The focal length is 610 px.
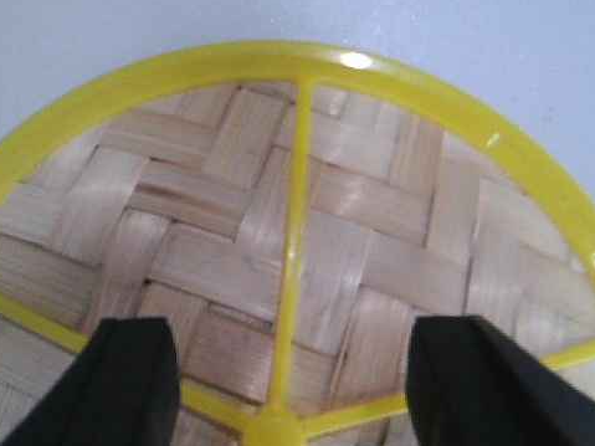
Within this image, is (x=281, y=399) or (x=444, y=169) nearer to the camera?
(x=281, y=399)

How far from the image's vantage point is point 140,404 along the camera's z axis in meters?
0.088

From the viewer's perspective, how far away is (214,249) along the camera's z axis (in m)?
0.153

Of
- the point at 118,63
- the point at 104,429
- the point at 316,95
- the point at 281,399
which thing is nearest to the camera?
the point at 104,429

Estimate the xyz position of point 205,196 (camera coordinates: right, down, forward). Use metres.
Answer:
(-0.024, -0.007, 0.159)

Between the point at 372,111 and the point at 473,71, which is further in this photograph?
the point at 473,71

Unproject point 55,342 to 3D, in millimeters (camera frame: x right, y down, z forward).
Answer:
(-59, 29, 150)

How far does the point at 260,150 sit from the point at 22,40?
223 millimetres

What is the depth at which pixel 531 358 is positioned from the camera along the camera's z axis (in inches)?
3.76

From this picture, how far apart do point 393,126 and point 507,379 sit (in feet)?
0.315

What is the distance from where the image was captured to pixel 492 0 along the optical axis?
0.345 meters

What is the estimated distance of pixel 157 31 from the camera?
0.329 metres

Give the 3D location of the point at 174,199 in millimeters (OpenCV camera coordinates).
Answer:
(-32, -6, 159)

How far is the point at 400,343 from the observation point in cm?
15.1

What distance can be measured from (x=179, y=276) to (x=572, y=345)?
106 mm

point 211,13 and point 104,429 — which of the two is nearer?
point 104,429

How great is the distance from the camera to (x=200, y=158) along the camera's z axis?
0.163m

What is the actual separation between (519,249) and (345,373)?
0.063 m

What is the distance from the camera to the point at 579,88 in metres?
0.337

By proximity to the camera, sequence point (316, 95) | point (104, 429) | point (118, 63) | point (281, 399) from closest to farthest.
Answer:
point (104, 429), point (281, 399), point (316, 95), point (118, 63)

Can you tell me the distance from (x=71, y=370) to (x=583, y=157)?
305 mm

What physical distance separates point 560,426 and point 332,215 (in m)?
0.088

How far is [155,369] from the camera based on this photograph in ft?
0.318
